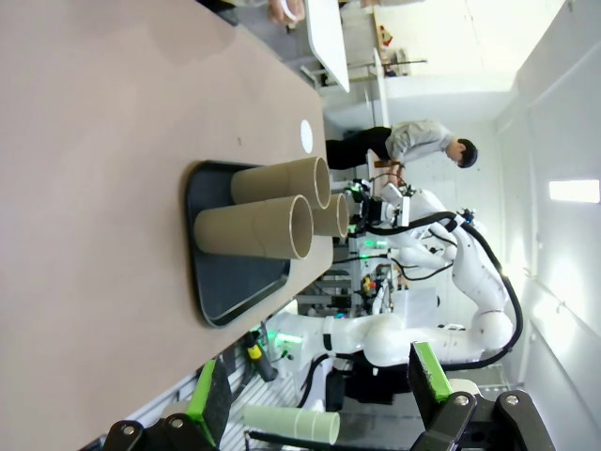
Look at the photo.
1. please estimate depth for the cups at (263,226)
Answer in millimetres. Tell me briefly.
Seen from the camera, the cups at (263,226) lies at a depth of 427 millimetres.
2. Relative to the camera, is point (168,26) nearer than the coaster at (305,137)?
yes
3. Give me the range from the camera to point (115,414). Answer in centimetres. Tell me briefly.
Point (115,414) lies at roughly 32.6 centimetres from the camera.
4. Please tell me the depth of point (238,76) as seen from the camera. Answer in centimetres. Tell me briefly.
The camera is separated from point (238,76) by 59.1 centimetres.
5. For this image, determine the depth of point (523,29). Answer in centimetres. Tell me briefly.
Point (523,29) lies at roughly 294.6 centimetres from the camera.
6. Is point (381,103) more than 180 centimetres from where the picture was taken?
yes
